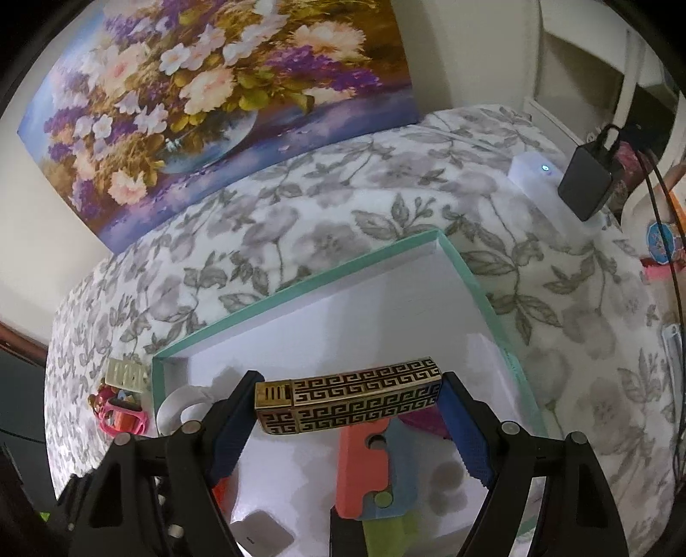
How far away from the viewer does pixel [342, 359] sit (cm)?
19.3

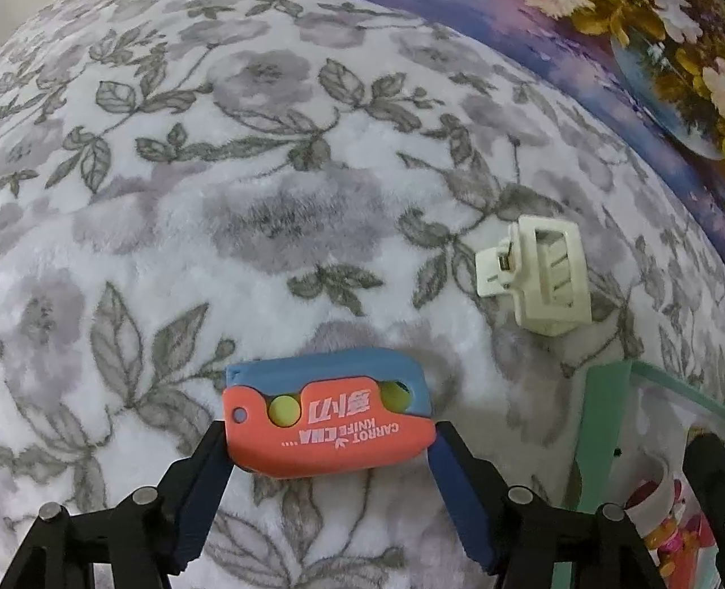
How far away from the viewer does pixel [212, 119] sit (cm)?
15.7

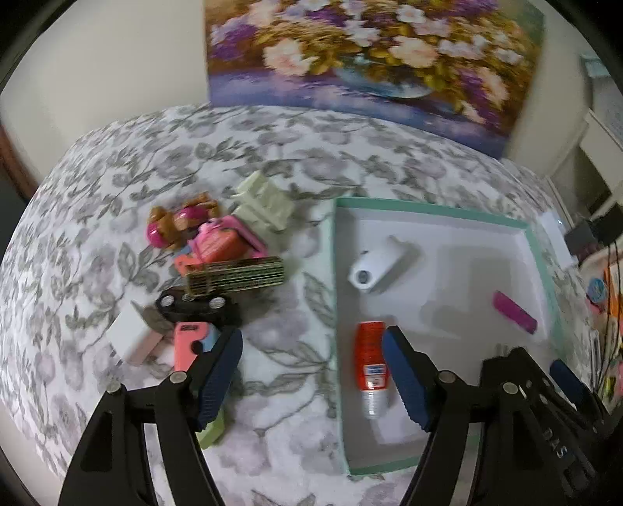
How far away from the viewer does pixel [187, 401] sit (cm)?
6.3

